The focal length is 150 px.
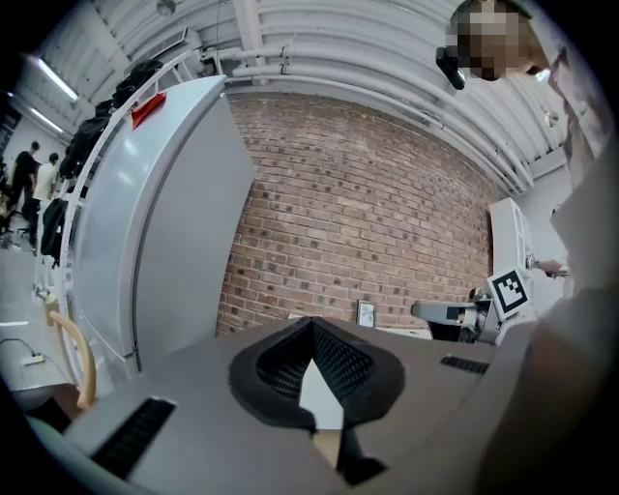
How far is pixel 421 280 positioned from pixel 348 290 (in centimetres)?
51.1

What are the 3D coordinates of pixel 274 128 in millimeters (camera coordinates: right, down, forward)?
(-265, -915, 917)

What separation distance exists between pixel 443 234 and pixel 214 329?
63.52 inches

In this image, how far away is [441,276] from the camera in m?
0.819

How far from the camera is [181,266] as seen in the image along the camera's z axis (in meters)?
0.390

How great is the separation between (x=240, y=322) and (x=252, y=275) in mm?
289

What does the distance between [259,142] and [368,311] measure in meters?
1.318

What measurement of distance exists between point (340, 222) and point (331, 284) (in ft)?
1.176

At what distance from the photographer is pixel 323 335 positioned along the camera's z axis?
0.089 meters

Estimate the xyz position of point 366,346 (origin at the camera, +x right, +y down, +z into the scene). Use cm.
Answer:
(3.0, 5.1, 6.5)

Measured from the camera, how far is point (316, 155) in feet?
2.920

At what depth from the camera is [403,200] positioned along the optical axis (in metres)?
0.873

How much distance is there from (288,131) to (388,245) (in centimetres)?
105.8

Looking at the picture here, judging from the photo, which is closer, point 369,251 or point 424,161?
point 369,251

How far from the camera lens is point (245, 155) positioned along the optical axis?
610mm

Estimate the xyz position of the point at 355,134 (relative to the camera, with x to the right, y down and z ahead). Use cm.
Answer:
(35.5, -87.0, 93.2)

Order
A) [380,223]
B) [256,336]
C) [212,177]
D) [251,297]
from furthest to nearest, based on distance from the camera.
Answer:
[380,223], [251,297], [212,177], [256,336]

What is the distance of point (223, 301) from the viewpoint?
2.463ft

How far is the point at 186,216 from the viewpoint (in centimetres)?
37.4

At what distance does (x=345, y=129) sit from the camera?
0.937m

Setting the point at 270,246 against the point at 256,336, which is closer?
the point at 256,336

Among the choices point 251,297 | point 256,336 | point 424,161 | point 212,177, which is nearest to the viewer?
point 256,336

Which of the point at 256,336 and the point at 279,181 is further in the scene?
the point at 279,181
